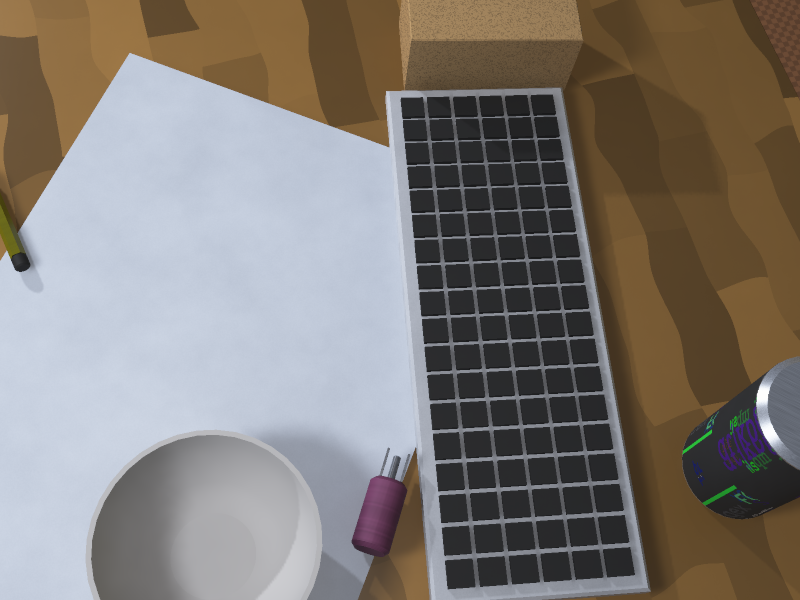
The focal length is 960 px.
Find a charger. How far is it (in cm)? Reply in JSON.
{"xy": [381, 511], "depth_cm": 55.6}
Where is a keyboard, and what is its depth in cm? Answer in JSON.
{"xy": [508, 353], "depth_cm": 61.5}
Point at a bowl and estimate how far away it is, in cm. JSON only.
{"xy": [205, 524], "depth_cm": 56.8}
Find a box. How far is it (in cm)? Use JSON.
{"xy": [488, 43], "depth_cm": 66.3}
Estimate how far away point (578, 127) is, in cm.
70.9
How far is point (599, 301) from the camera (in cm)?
64.0
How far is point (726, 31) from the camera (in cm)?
75.6
